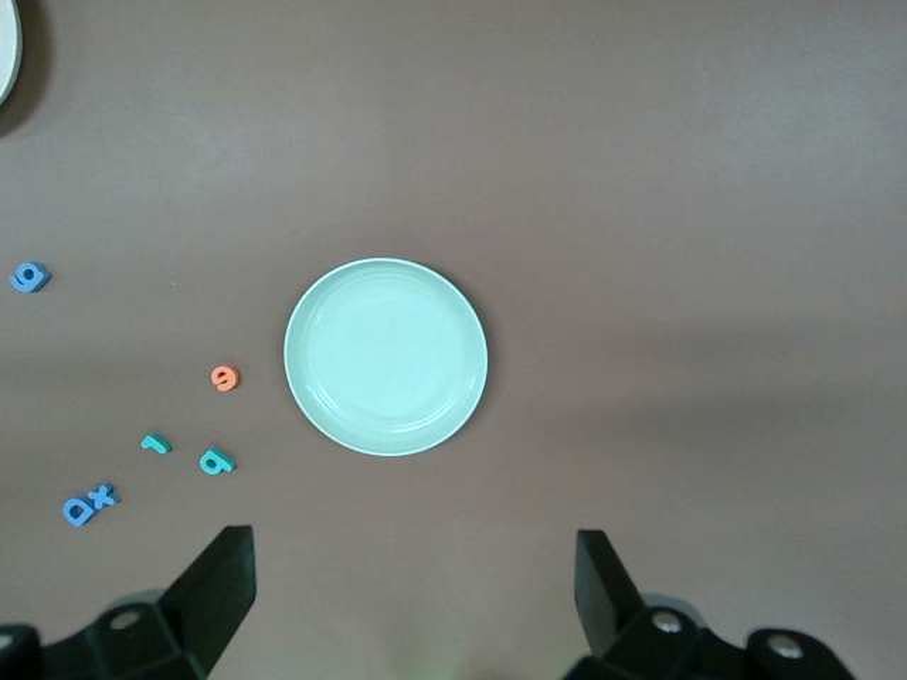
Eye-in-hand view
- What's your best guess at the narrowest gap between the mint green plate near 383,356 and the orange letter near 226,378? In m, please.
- 0.060 meters
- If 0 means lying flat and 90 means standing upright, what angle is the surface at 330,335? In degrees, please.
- 5°
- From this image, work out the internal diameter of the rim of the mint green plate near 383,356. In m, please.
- 0.188 meters
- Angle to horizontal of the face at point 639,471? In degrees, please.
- 0°
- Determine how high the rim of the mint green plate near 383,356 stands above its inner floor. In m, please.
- 0.018 meters
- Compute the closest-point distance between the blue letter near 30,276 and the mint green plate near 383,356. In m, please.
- 0.253 meters
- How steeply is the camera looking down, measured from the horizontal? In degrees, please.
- 77°
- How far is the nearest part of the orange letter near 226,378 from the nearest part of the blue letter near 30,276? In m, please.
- 0.187 meters
